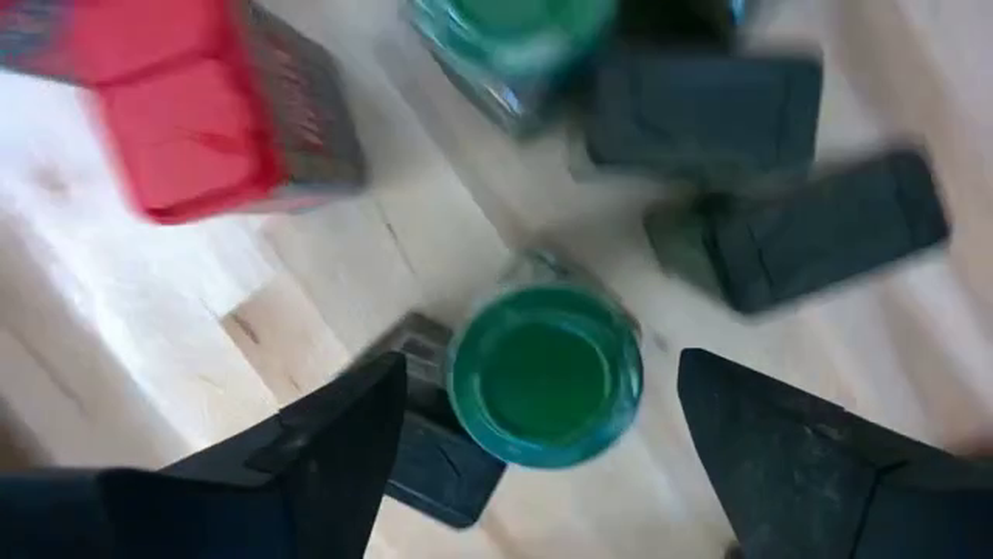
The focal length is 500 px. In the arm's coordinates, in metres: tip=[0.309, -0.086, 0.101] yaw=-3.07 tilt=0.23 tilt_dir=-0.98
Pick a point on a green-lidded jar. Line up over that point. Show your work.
Green-lidded jar: at (543, 370)
Where the gripper would land: (547, 367)
Offset right in the picture ≈ -0.001 m
Offset up in the picture ≈ 0.000 m
Picture right, in the arm's axes = (cos(yaw), sin(yaw)) = (cos(-3.07), sin(-3.07)) = (-0.997, -0.072)
Picture up, in the arm's axes = (-sin(yaw), cos(yaw)) = (0.072, -0.997)
Move = offset right × picture right + offset up × picture up = -0.001 × (-0.997, -0.072) + 0.000 × (0.072, -0.997) = (0.001, 0.000) m
Target = tip + move = (0.309, -0.086) + (0.001, 0.000) = (0.310, -0.086) m
Length of the move = √(0.001² + 0.000²) = 0.001 m
Lined up to begin with (within 0.02 m)? 0.001 < 0.02, so yes
